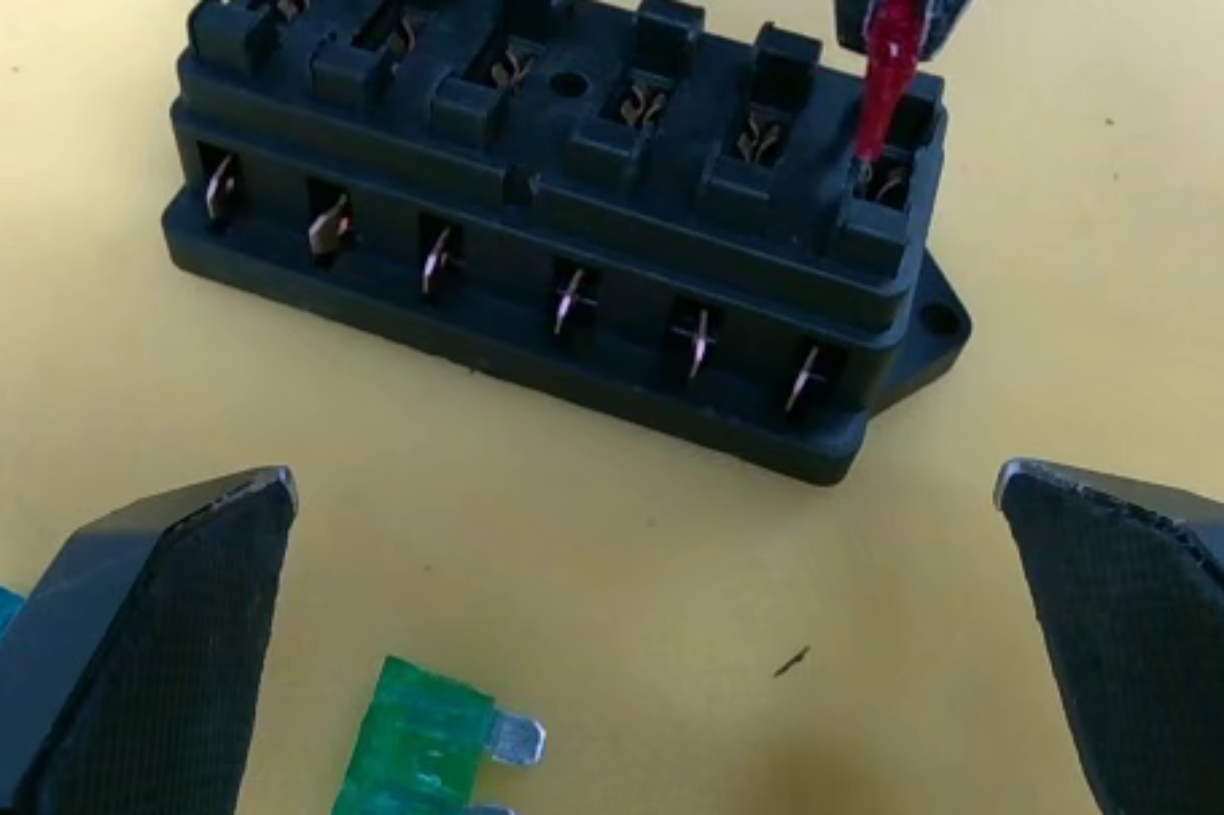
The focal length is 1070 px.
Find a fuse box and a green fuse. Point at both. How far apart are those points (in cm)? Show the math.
Fuse box: pixel (547, 240), depth ≈ 12.9 cm
Green fuse: pixel (426, 757), depth ≈ 10.8 cm
Difference in the image plane ≈ 5.7 cm
Depth difference = 12.9 − 10.8 = 2.1 cm
Total distance = √(difference in the image plane² + depth difference²) = √(5.7² + 2.1²) = 6.1 cm
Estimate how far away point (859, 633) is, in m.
0.12
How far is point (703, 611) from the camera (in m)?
0.12
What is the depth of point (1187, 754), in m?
0.07
